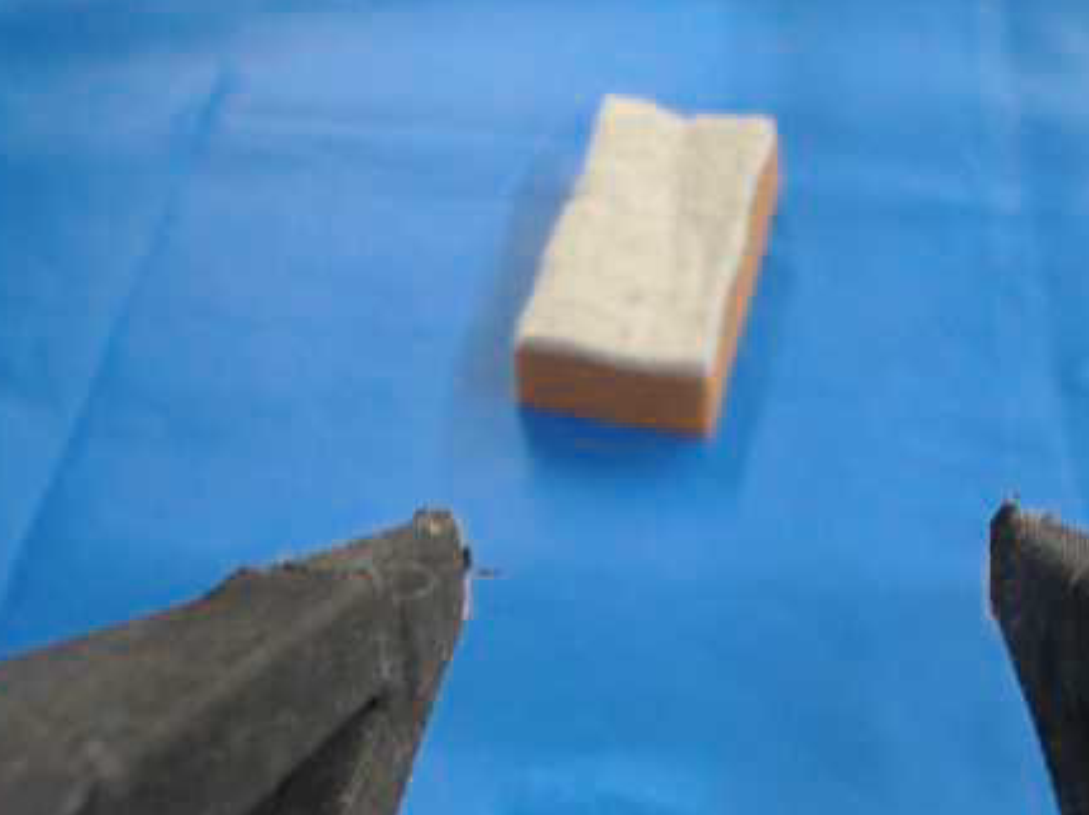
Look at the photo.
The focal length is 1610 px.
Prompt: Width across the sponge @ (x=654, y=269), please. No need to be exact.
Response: It measures about 6 cm.

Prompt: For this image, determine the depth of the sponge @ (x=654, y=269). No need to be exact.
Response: The sponge @ (x=654, y=269) sits about 45 cm away.

